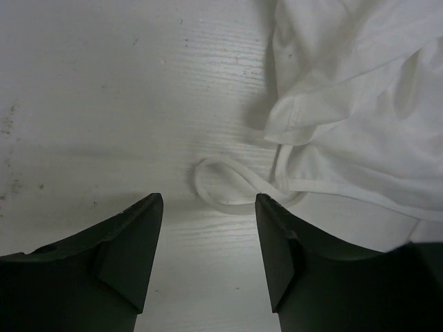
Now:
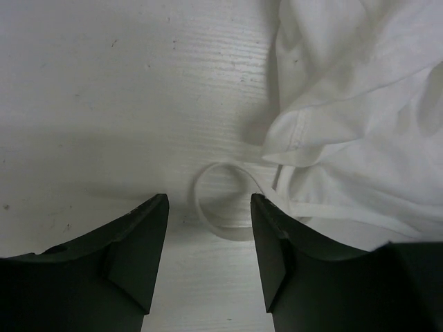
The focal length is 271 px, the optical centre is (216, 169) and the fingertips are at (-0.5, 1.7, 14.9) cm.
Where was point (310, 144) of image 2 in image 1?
[305, 125]
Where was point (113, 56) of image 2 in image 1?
[134, 53]
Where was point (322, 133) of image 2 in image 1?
[315, 115]
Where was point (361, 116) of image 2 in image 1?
[347, 99]
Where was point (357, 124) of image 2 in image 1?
[344, 107]
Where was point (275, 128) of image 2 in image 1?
[275, 111]
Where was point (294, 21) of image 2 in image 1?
[288, 21]
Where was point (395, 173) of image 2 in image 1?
[377, 150]
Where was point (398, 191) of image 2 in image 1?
[380, 167]
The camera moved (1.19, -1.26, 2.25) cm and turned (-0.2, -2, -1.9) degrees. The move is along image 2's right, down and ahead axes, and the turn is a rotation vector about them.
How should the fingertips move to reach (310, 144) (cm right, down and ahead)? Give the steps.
Same point in image 1: (305, 125)
Lens distortion: small
With the camera's turn undone = (305, 125) rotated by (0.2, 2, 1.9) degrees = (317, 127)
Disparity in y = 127 - 144 = -17 px
Pixels from centre = 127 - 169 = -42 px
Depth = (focal length * move down - pixels from centre * move ahead) / disparity = (271 * (-1.26) - (-42) * 2.25) / (-17) = (-341.46 - (-94.5)) / (-17) = -246.96 / (-17) = 14.5 cm
Right of the camera = (x - centre x) * depth / focal length = (310 - 216) * 14.5 / 271 = 5.0 cm
Down from the camera = (y - centre y) * depth / focal length = (144 - 169) * 14.5 / 271 = -1.3 cm
From the fingertips = (right, down, depth) - fingertips = (5.0, -1.3, 14.5) - (-0.5, 1.7, 14.9) = (5.5, -3.0, -0.4) cm
Would the fingertips close on that exact spot? no
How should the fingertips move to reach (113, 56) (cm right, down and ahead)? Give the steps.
Same point in image 1: (134, 53)
Lens distortion: small
With the camera's turn undone = (134, 53) rotated by (0.2, 2, 1.9) degrees = (148, 51)
Disparity in x = 148 - 113 = 35 px
Pixels from centre = 148 - 216 = -68 px
Depth = (focal length * move right - pixels from centre * move ahead) / disparity = (271 * 1.19 - (-68) * 2.25) / 35 = (322.49 - (-153)) / 35 = 475.49 / 35 = 13.6 cm
Right of the camera = (x - centre x) * depth / focal length = (113 - 216) * 13.6 / 271 = -5.2 cm
Down from the camera = (y - centre y) * depth / focal length = (56 - 169) * 13.6 / 271 = -5.7 cm
From the fingertips = (right, down, depth) - fingertips = (-5.2, -5.7, 13.6) - (-0.5, 1.7, 14.9) = (-4.7, -7.4, -1.3) cm
Would the fingertips close on that exact spot? no
